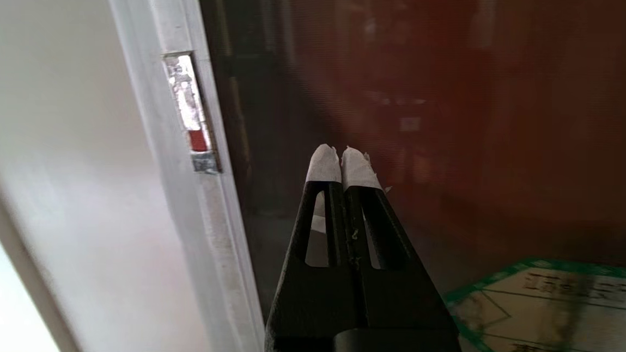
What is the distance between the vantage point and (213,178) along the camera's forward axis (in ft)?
0.849

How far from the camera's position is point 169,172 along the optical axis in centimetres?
27.3

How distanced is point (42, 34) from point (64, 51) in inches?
1.52

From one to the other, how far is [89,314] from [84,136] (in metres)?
0.488

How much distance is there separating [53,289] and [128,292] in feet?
0.764

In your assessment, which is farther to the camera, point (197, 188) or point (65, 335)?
point (65, 335)

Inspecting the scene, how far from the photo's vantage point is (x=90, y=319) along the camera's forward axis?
0.836m

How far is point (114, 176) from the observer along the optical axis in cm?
60.3

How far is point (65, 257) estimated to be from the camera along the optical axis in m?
0.752

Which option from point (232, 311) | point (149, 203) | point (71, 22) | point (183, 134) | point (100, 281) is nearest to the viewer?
point (183, 134)

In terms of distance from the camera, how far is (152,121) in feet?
0.842

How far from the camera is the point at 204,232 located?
0.289 metres

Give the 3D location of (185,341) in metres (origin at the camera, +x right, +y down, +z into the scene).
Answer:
(-0.279, 0.362, 0.768)

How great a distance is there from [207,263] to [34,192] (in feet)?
1.957

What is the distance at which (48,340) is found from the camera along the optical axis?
0.886 m

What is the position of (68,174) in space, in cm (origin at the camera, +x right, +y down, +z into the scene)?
(-44.5, -0.2, 63.3)

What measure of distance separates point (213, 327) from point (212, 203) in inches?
6.13

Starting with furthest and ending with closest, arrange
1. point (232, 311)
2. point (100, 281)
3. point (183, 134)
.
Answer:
point (100, 281), point (232, 311), point (183, 134)

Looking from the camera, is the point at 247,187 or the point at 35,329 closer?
the point at 247,187

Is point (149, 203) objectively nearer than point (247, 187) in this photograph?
No

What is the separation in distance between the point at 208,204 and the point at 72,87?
429mm

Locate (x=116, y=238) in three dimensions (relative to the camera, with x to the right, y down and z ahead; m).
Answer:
(-0.379, 0.120, 0.675)

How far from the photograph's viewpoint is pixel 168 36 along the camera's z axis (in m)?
0.224
